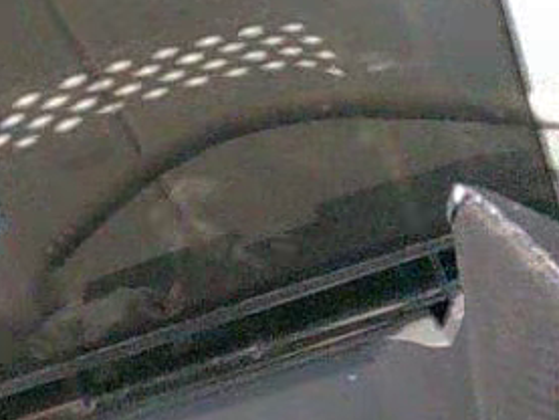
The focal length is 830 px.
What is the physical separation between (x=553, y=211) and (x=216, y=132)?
6.94 inches

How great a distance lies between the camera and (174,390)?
1.460 feet

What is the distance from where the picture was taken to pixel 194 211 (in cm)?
42.1

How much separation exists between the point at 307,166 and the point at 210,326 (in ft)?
0.334

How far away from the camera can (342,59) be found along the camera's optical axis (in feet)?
1.319

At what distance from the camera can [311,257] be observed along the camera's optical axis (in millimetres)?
437

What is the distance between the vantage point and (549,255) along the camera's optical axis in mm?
93

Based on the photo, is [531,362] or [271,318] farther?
[271,318]

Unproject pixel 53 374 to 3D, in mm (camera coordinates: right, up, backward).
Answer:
(-125, -92, -443)

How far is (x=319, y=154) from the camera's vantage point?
41.8 cm

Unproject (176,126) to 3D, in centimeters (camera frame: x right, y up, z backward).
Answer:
(-5.1, 4.1, -40.3)

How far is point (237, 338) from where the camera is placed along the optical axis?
0.447 meters

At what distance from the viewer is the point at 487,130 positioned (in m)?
0.422

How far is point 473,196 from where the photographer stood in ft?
0.361

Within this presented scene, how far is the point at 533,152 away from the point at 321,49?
0.390 ft

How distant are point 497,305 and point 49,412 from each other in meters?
0.392

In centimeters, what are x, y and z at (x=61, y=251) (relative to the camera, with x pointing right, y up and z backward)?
(-11.4, -2.2, -42.0)

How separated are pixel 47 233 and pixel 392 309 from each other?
0.182 meters

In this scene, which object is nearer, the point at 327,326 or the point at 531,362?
the point at 531,362

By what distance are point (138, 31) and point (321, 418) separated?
22.0cm
